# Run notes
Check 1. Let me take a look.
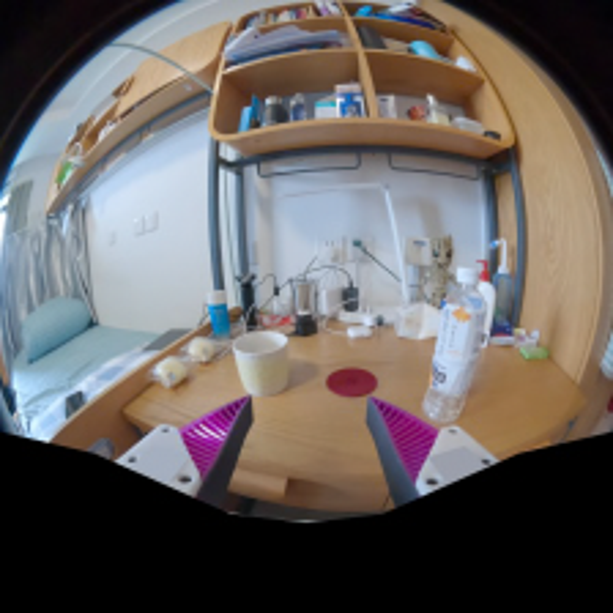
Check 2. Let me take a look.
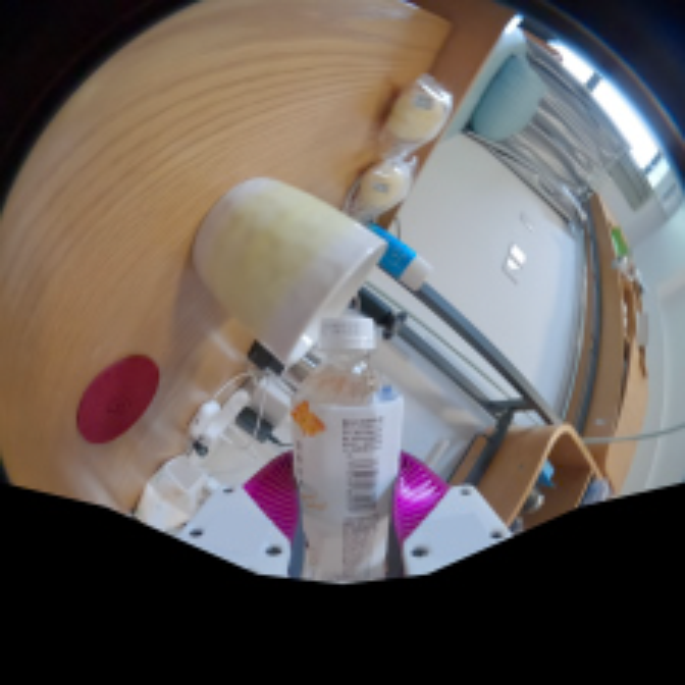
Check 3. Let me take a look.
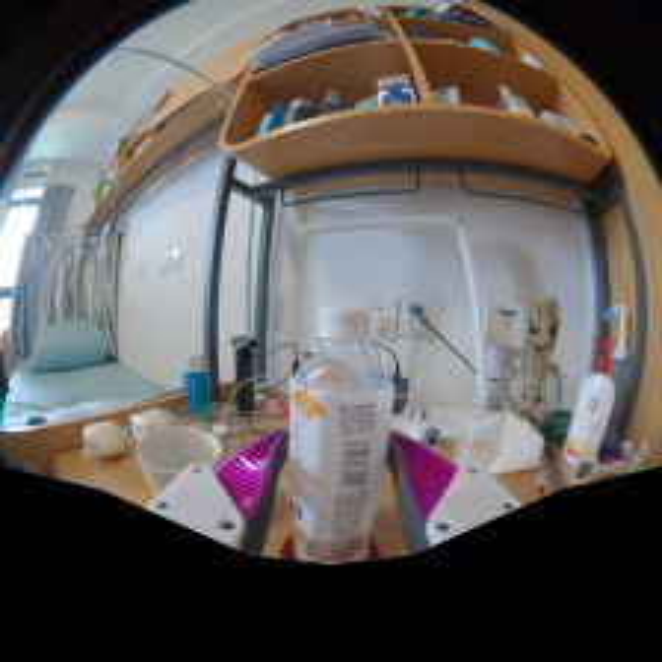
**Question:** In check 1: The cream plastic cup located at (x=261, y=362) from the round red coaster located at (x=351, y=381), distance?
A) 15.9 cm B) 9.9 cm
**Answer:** A

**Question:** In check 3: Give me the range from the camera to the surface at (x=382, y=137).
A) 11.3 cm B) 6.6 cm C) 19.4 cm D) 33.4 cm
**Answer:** D

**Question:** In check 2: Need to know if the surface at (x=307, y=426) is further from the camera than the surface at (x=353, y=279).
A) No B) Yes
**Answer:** A

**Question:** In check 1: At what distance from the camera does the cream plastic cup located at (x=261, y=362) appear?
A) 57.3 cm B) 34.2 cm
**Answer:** B

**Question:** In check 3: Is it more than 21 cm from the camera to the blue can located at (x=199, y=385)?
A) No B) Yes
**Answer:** B

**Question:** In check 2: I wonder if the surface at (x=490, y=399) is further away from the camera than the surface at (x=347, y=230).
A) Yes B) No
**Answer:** A

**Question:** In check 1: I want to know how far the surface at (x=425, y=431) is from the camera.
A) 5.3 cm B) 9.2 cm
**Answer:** B

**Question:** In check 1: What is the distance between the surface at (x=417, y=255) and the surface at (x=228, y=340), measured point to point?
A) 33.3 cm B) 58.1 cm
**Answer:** B

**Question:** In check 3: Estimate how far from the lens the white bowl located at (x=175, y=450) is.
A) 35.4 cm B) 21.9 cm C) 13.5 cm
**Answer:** B

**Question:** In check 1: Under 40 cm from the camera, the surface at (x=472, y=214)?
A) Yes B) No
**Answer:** B

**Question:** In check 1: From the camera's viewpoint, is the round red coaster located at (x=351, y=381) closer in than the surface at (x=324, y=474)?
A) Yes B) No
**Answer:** B

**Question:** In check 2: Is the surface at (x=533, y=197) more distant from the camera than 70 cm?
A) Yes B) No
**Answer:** A

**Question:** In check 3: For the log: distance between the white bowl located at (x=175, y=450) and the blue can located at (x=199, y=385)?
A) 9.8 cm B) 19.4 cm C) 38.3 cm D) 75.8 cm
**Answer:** B

